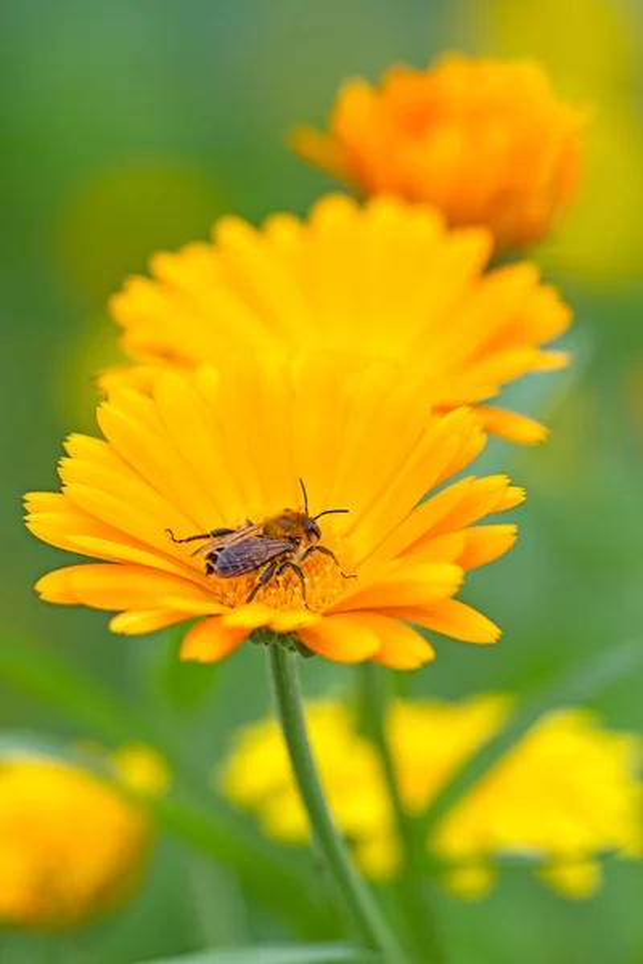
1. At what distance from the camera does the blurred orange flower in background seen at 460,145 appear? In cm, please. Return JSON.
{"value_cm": 28.0}
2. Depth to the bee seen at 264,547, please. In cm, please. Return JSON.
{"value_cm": 23.2}
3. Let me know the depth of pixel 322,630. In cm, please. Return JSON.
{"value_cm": 20.1}
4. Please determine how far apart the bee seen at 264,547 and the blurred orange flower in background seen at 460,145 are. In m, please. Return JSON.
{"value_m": 0.071}
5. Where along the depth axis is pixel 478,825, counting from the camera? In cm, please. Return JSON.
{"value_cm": 28.7}
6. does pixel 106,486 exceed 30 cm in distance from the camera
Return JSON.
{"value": false}
